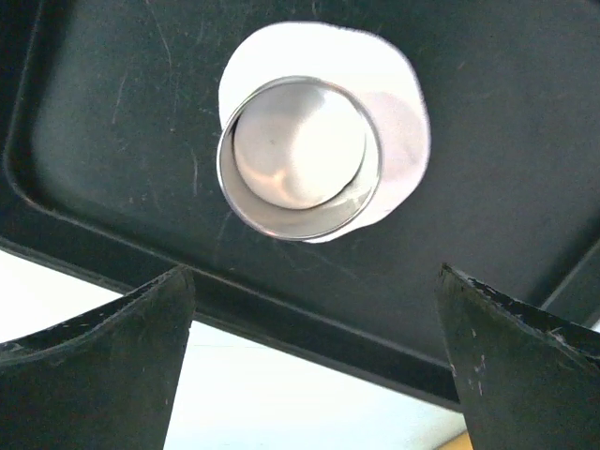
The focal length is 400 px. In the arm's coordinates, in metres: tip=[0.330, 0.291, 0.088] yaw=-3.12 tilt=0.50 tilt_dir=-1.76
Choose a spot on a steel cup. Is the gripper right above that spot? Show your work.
Steel cup: pixel (299, 157)
Going straight down, the gripper lands at: (300, 214)
Gap right in the image ~ 0.001 m
Gap up in the image ~ 0.028 m
Image right, in the arm's axes = (cos(yaw), sin(yaw)) = (cos(-3.12), sin(-3.12)) = (-1.000, -0.022)
Image up, in the arm's axes = (-sin(yaw), cos(yaw)) = (0.022, -1.000)
Move = gap right * image right + gap up * image up = 0.001 * (-1.000, -0.022) + 0.028 * (0.022, -1.000) = (0.000, -0.028) m
New position = tip + move = (0.330, 0.291) + (0.000, -0.028) = (0.330, 0.263) m
Length of the move = sqrt(0.000**2 + (-0.028)**2) = 0.028 m
Lined up (within 0.02 m)? 0.028 >= 0.02, so no
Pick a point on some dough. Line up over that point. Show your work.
Dough: pixel (392, 83)
Going straight down, the gripper lands at: (300, 214)
Gap right in the image ~ 0.045 m
Gap up in the image ~ 0.062 m
Image right, in the arm's axes = (cos(yaw), sin(yaw)) = (cos(-3.12), sin(-3.12)) = (-1.000, -0.022)
Image up, in the arm's axes = (-sin(yaw), cos(yaw)) = (0.022, -1.000)
Move = gap right * image right + gap up * image up = 0.045 * (-1.000, -0.022) + 0.062 * (0.022, -1.000) = (-0.044, -0.063) m
New position = tip + move = (0.330, 0.291) + (-0.044, -0.063) = (0.286, 0.228) m
Length of the move = sqrt((-0.044)**2 + (-0.063)**2) = 0.077 m
Lined up before moving (within 0.02 m)? 0.077 >= 0.02, so no
